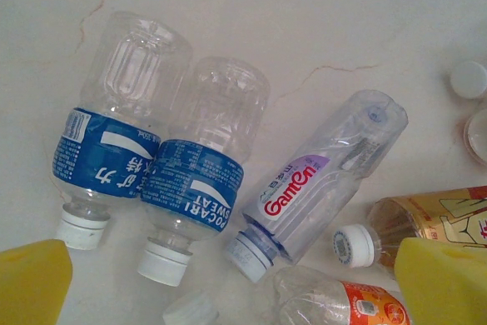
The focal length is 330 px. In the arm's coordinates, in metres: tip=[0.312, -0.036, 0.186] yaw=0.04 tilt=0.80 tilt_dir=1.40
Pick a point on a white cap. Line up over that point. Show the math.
White cap: pixel (163, 265)
Spot straight below the gripper: (192, 251)
Gap right in the picture ≈ -0.017 m
Gap up in the picture ≈ -0.008 m
Picture right, in the arm's axes = (cos(yaw), sin(yaw)) = (cos(0.04), sin(0.04)) = (0.999, 0.040)
Picture up, in the arm's axes = (-sin(yaw), cos(yaw)) = (-0.040, 0.999)
Move = gap right × picture right + gap up × picture up = -0.017 × (0.999, 0.040) + (-0.008) × (-0.040, 0.999) = (-0.017, -0.009) m
Goal = tip + move = (0.312, -0.036) + (-0.017, -0.009) = (0.295, -0.045) m
Length of the move = √((-0.017)² + (-0.009)²) = 0.019 m
Already lined up (within 0.02 m)? 0.019 < 0.02, so yes
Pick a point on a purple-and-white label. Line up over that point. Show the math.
Purple-and-white label: pixel (300, 172)
Spot straight below the gripper: (192, 251)
Gap right in the picture ≈ 0.075 m
Gap up in the picture ≈ 0.052 m
Picture right, in the arm's axes = (cos(yaw), sin(yaw)) = (cos(0.04), sin(0.04)) = (0.999, 0.040)
Picture up, in the arm's axes = (-sin(yaw), cos(yaw)) = (-0.040, 0.999)
Move = gap right × picture right + gap up × picture up = 0.075 × (0.999, 0.040) + 0.052 × (-0.040, 0.999) = (0.073, 0.055) m
Goal = tip + move = (0.312, -0.036) + (0.073, 0.055) = (0.385, 0.019) m
Length of the move = √(0.073² + 0.055²) = 0.091 m
Already lined up (within 0.02 m)? 0.091 ≥ 0.02, so no
